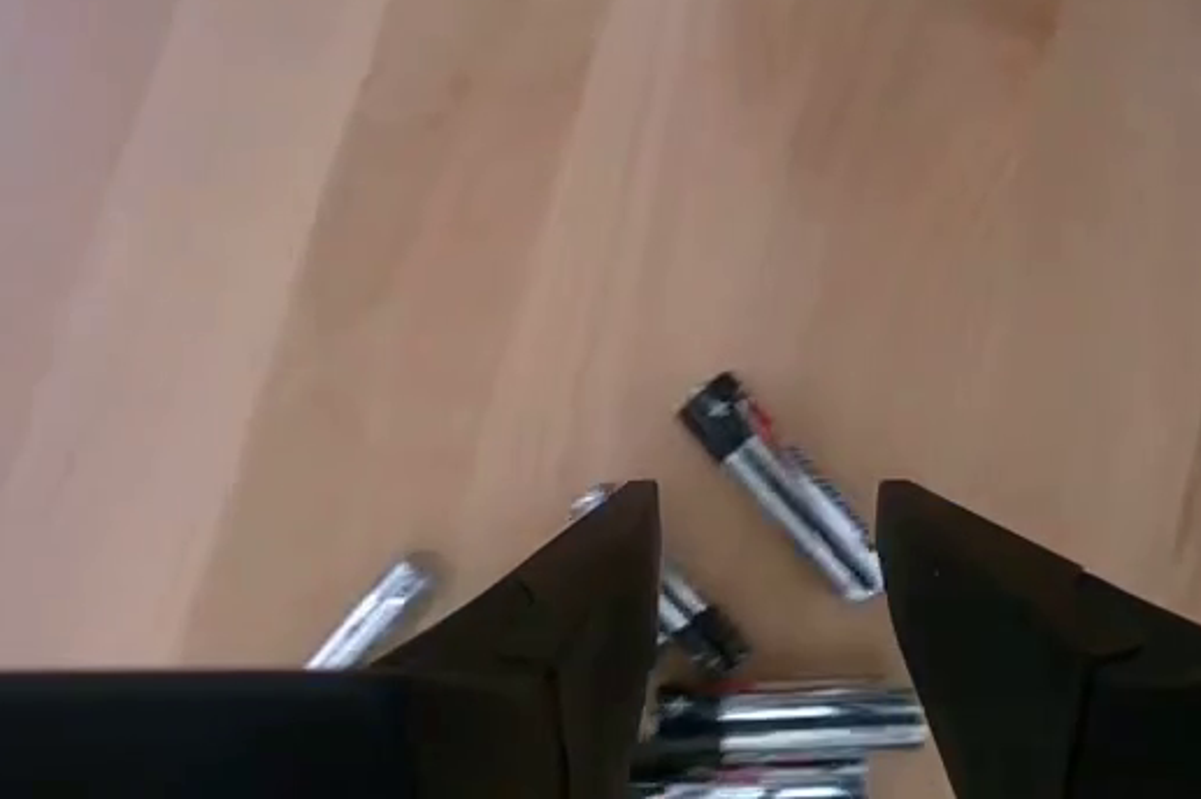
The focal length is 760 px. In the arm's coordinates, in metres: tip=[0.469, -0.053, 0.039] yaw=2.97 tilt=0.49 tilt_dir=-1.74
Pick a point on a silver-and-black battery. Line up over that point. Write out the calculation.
Silver-and-black battery: at (725, 416)
Where the gripper would land: (762, 515)
Gap right in the image: about -0.006 m
Gap up in the image: about 0.019 m
Image right, in the arm's axes = (cos(yaw), sin(yaw)) = (cos(2.97), sin(2.97)) = (-0.985, 0.171)
Image up, in the arm's axes = (-sin(yaw), cos(yaw)) = (-0.171, -0.985)
Move = gap right * image right + gap up * image up = -0.006 * (-0.985, 0.171) + 0.019 * (-0.171, -0.985) = (0.003, -0.020) m
Target = tip + move = (0.469, -0.053) + (0.003, -0.020) = (0.472, -0.073) m
Length of the move = sqrt(0.003^2 + (-0.020)^2) = 0.02022 m
Lined up before the move (within 0.02 m)? 0.02022 >= 0.02, so no
